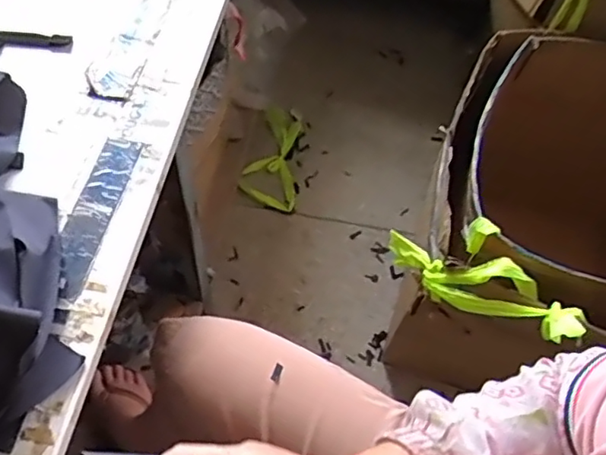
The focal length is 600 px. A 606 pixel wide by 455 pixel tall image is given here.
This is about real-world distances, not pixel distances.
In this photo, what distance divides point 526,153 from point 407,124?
41.3 cm

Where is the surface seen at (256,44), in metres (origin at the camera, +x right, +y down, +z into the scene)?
(-0.111, -0.437, 1.428)

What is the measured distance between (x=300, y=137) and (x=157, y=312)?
697mm

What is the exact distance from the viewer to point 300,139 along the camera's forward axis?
1.599m

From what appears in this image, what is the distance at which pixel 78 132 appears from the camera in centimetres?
63.5

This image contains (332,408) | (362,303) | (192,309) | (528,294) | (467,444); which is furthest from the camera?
(362,303)

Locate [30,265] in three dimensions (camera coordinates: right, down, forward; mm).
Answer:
(-231, 33, 507)

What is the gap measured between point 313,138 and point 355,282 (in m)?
0.426

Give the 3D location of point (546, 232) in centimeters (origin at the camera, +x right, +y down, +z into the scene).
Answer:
(59.4, 1.2, 145.9)

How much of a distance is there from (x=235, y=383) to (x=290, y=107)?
1.125m

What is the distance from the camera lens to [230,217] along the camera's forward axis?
1.403 metres

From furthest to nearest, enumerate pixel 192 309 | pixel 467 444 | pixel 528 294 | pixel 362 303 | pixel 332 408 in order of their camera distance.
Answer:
pixel 362 303 > pixel 192 309 > pixel 528 294 > pixel 332 408 > pixel 467 444

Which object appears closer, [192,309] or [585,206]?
[192,309]

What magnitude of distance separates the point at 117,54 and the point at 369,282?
853mm

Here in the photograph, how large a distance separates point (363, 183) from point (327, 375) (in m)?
0.967

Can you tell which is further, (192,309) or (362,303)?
(362,303)

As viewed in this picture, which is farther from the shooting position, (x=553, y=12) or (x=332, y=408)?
(x=553, y=12)

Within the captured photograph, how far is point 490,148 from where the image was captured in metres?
1.294

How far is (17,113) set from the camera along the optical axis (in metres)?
0.632

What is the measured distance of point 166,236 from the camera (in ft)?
3.392

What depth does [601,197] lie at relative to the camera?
137.5 centimetres

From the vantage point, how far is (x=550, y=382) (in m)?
0.431

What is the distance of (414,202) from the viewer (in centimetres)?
150.2
